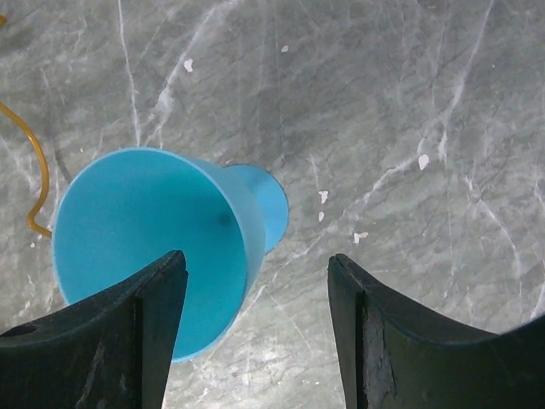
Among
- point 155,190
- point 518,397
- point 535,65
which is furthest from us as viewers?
point 535,65

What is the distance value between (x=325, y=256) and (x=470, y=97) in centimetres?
15.8

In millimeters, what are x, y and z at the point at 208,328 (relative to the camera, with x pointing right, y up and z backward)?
(-26, -51, -159)

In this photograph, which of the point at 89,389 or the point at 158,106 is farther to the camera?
the point at 158,106

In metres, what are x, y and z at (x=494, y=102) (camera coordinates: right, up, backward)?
(0.159, 0.073, -0.280)

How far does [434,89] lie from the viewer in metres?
0.285

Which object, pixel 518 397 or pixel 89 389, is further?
pixel 89 389

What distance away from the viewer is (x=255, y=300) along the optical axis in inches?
12.49

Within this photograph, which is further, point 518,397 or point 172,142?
point 172,142

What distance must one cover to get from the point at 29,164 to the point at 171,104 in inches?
5.48

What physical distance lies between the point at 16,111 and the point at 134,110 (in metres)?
0.109

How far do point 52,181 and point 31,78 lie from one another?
8.8 cm

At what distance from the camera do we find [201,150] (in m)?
0.313

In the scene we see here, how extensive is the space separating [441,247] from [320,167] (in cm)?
10.9

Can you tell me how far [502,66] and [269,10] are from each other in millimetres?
174

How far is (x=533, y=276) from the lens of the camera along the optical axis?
286 millimetres

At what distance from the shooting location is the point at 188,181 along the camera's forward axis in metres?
0.216

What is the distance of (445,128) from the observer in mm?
286

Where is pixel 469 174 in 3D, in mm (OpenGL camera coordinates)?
(145, 22, -286)

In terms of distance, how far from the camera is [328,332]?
0.305 metres

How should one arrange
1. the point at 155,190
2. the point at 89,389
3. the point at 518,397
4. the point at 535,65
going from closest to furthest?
the point at 518,397, the point at 89,389, the point at 155,190, the point at 535,65

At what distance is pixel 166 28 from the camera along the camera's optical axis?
1.011 ft

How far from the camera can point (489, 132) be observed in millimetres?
282
